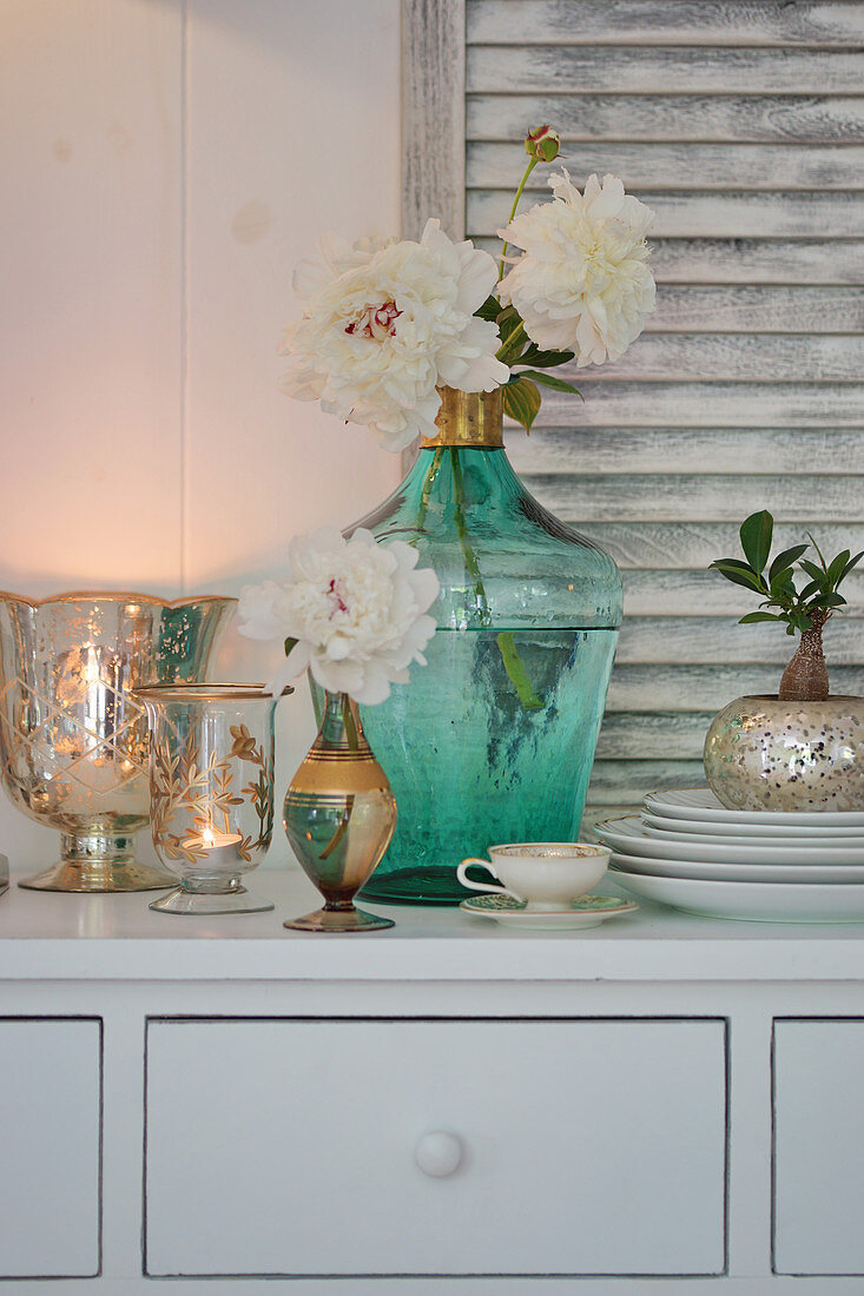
The distance between the lens and the white teacup at pixel (541, 871) is 1.27 m.
Setting the gold-rimmed saucer at pixel (549, 918) against the etched glass candle holder at pixel (211, 791), the bigger one is the etched glass candle holder.
Edge to edge, the etched glass candle holder at pixel (211, 791) spans 0.09 m.
Seen from the camera, the glass pedestal foot at pixel (211, 901) lies at a depth of 1.34 m.
The span of the white teacup at pixel (541, 871) along its longest direction is 0.11 m.
